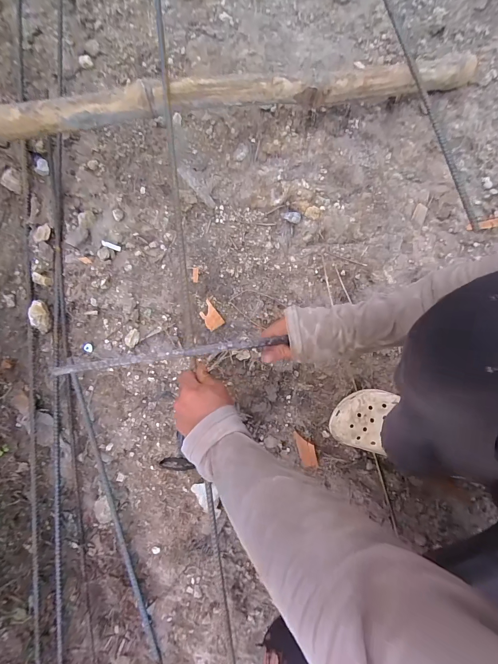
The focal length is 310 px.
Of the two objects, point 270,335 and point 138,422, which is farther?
point 138,422

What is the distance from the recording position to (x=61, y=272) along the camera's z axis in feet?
1.890

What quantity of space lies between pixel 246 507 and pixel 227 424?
0.116m

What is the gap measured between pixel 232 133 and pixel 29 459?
2.432 ft

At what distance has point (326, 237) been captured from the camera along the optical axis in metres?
0.609

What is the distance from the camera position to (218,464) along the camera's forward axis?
1.238 feet

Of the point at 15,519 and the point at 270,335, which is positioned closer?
the point at 270,335

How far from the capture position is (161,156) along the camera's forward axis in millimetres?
621

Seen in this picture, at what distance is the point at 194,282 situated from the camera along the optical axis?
0.586 m

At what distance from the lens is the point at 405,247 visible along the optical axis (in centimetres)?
60.9

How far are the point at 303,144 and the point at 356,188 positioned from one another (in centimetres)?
13.9

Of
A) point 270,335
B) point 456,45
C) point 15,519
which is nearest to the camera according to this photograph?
point 270,335

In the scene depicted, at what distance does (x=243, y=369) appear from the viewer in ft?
1.925

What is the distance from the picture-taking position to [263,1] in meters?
0.635

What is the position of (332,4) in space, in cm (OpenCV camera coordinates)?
(17.8, -69.6, 65.3)

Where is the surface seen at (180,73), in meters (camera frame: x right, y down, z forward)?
(-0.143, -0.545, 0.645)

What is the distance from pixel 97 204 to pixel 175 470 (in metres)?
0.536

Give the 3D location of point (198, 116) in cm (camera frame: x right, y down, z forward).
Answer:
(-10.5, -44.5, 63.4)

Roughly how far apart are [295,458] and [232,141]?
0.650 metres

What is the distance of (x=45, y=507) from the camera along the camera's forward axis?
0.557 metres

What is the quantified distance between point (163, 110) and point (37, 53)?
0.400m

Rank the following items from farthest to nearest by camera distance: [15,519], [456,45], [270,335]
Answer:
[456,45], [15,519], [270,335]
